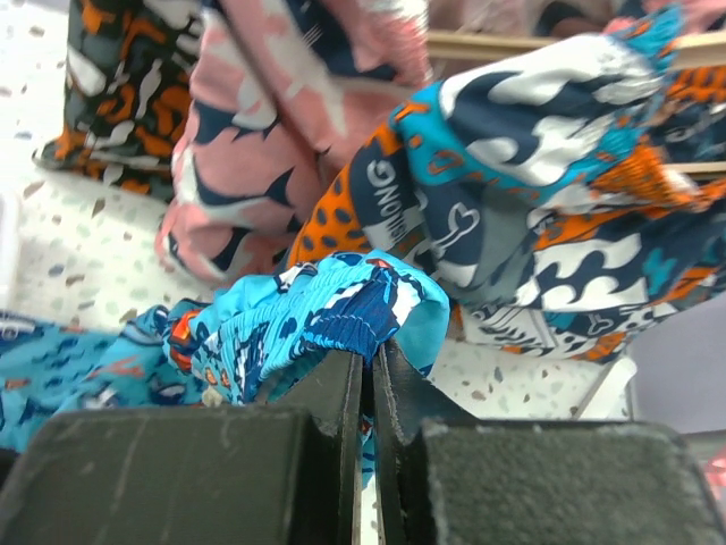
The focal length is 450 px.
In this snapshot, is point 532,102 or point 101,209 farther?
point 101,209

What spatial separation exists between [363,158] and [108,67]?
251 mm

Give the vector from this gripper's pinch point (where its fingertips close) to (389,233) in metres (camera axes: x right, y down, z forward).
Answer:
(0.013, -0.049, 0.149)

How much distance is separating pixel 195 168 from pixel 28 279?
308 mm

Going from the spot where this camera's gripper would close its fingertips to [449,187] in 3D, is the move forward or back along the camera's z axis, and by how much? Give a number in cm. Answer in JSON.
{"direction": "forward", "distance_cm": 9.3}

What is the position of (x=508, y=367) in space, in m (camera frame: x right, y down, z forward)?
(0.187, 0.120, 0.610)

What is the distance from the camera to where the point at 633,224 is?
0.317 m

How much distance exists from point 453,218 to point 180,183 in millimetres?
229

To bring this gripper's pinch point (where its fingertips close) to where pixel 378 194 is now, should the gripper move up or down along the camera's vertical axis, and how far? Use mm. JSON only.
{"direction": "up", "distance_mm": 66}

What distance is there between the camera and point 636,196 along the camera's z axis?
0.255m

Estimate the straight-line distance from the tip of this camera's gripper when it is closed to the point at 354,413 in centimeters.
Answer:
6.9

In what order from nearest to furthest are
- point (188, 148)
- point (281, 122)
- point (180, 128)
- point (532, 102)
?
point (532, 102), point (281, 122), point (188, 148), point (180, 128)

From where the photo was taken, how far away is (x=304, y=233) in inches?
12.24

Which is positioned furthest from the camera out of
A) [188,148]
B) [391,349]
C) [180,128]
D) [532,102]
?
[180,128]

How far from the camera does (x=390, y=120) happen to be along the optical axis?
8.39 inches

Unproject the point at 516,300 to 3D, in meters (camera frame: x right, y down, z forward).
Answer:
(0.105, 0.015, 0.325)

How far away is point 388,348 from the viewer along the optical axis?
0.118 meters

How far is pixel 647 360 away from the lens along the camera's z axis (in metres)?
0.680

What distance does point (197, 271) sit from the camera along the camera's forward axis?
0.461 metres

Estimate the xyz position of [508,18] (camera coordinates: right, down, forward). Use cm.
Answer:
(8.8, -16.8, 28.6)

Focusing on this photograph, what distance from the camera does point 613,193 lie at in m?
0.257

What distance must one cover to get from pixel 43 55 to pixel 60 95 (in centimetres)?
7.1

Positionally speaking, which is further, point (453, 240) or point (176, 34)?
point (176, 34)

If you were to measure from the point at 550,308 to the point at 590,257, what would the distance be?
0.166ft

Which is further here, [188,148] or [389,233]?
[188,148]

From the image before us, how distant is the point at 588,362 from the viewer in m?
0.651

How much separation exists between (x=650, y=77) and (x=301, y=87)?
0.184 metres
